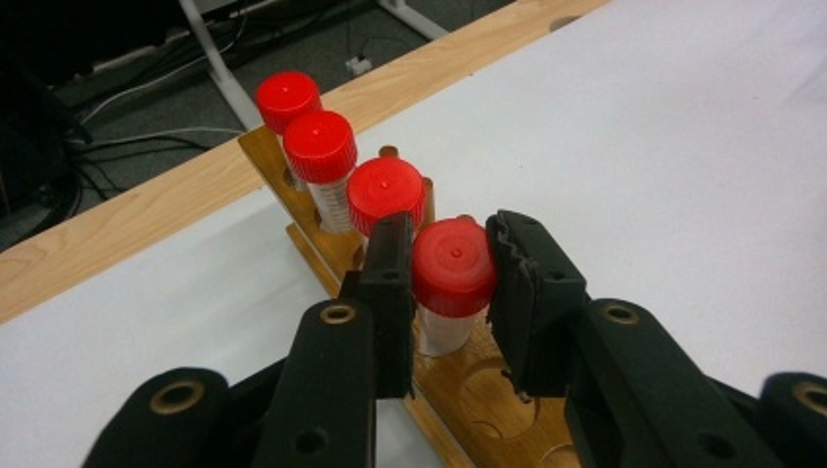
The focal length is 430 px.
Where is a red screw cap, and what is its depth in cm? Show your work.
Location: (387, 186)
Endpoints: (350, 201), (425, 186)
Apparent span = sqrt((425 - 350)^2 + (201 - 186)^2) = 76 px
Actual span ≈ 1.7 cm
Distance = focal length * actual span / apparent span = 430 * 1.7 / 76 = 9.6 cm
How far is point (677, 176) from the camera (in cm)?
27.4
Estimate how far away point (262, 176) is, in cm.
18.8
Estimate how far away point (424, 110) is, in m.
0.339
